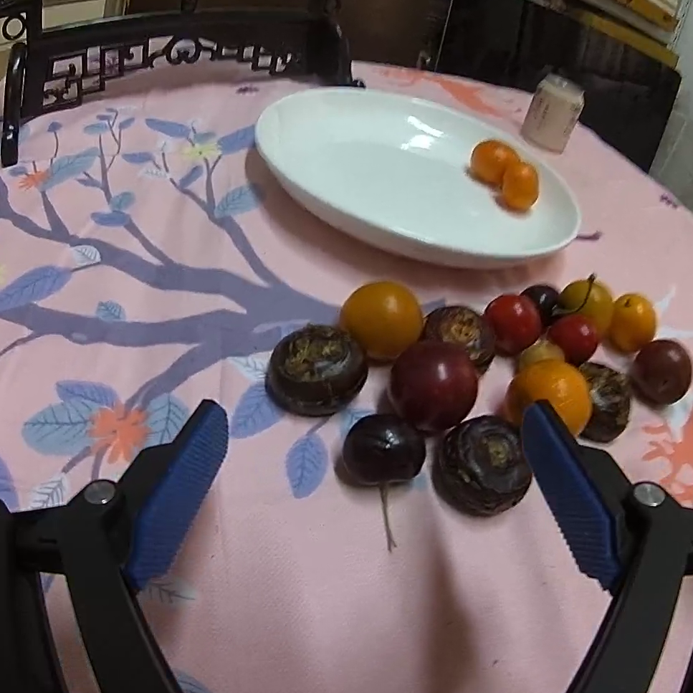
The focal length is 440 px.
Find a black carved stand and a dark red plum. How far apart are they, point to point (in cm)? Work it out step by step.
Black carved stand: pixel (190, 45), depth ~ 38.2 cm
Dark red plum: pixel (434, 385), depth ~ 16.8 cm
Offset in the image plane ~ 35.9 cm
Depth offset = 38.2 - 16.8 = 21.4 cm
Distance = sqrt(offset in the image plane**2 + depth offset**2) = sqrt(35.9**2 + 21.4**2) = 41.8 cm
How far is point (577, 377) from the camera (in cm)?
17.6
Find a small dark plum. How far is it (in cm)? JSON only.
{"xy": [383, 447], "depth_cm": 14.9}
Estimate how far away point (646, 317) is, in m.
0.234
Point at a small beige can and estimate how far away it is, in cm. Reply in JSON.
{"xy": [551, 110], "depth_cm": 48.4}
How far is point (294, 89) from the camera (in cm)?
46.5
